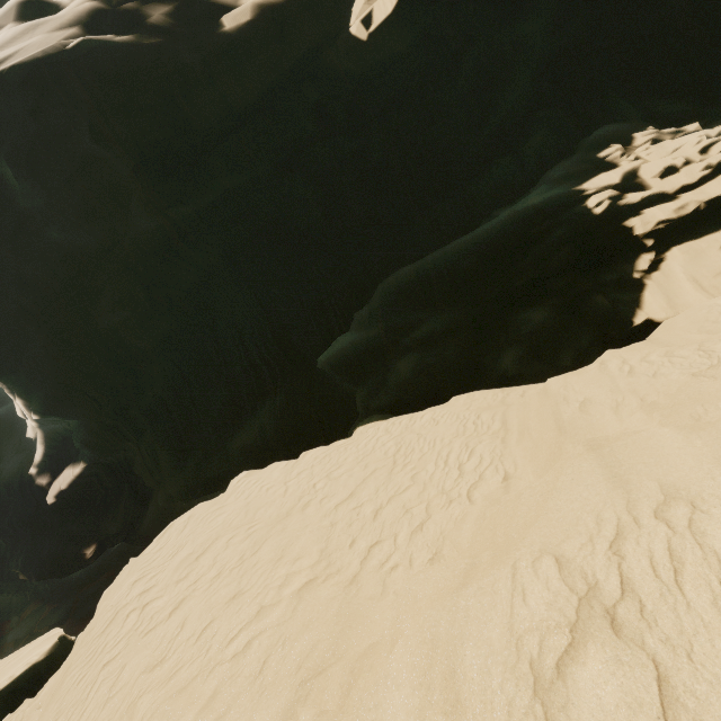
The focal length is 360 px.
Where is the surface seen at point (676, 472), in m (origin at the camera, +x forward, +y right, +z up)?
(2.59, 2.27, -0.80)

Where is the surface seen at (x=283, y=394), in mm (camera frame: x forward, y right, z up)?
(23719, -5077, -2261)

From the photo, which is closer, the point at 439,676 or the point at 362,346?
the point at 439,676

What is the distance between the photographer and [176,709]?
4.67 metres

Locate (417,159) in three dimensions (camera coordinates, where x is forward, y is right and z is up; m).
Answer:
(19.77, 3.12, 11.03)

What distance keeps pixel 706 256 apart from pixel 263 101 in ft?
75.6

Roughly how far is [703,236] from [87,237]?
32713 mm

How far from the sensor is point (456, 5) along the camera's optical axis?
17.3 meters

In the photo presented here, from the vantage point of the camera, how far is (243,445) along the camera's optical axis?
23547 millimetres

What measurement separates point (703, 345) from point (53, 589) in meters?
55.2

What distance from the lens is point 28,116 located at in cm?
2042

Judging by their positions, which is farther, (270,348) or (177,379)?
(177,379)

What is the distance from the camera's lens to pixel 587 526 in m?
2.58

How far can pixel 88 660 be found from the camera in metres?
7.07

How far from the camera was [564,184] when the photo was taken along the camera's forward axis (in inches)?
596

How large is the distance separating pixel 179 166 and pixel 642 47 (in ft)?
78.7

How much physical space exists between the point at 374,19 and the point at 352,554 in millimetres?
23966

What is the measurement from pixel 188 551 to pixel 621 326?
1482cm

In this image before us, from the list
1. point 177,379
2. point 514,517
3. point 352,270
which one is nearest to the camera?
point 514,517

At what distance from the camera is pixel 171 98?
66.5 feet

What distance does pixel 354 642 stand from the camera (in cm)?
482

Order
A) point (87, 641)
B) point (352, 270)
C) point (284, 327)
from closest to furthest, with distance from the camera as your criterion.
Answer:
point (87, 641) < point (352, 270) < point (284, 327)

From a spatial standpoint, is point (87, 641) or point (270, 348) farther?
point (270, 348)
